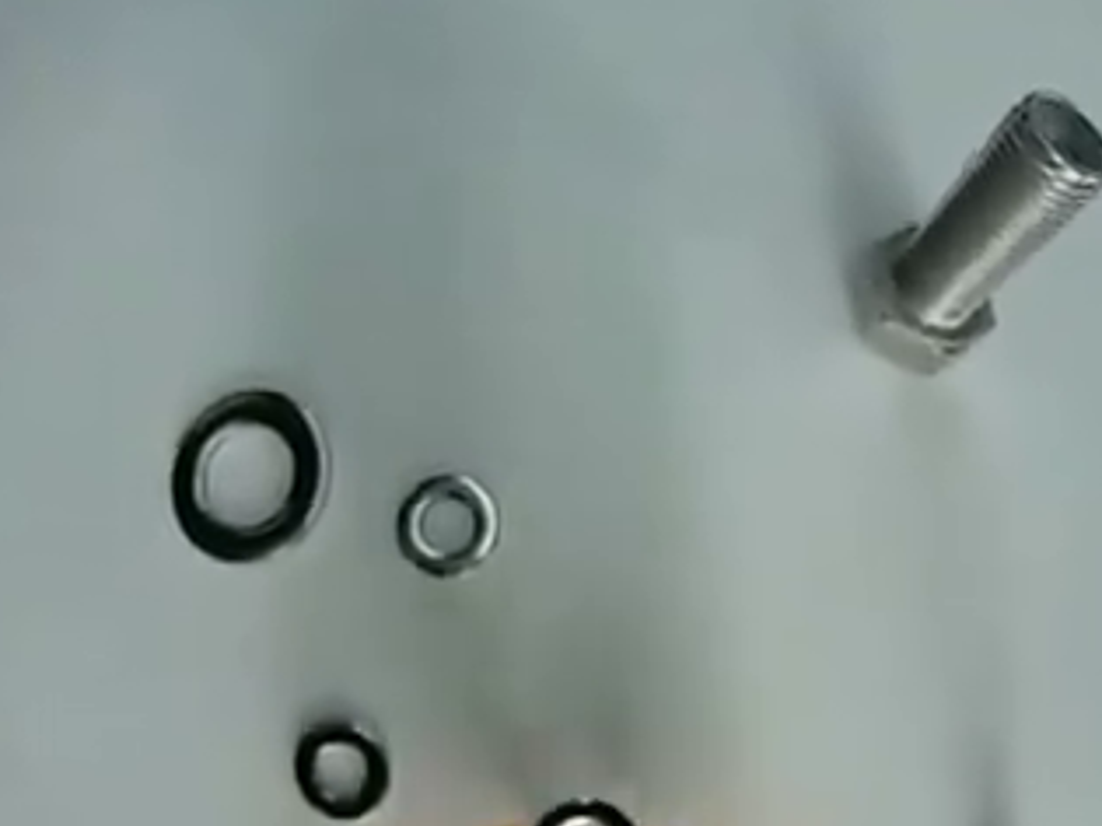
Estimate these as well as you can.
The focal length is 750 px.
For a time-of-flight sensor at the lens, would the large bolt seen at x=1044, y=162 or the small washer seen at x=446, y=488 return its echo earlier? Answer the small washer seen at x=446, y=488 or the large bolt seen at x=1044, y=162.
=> the large bolt
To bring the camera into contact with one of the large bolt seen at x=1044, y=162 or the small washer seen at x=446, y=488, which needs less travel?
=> the large bolt
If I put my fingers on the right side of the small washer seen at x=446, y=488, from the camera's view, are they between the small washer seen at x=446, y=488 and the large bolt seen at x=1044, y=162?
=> yes
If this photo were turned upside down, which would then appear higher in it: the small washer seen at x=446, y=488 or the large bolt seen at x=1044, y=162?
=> the small washer
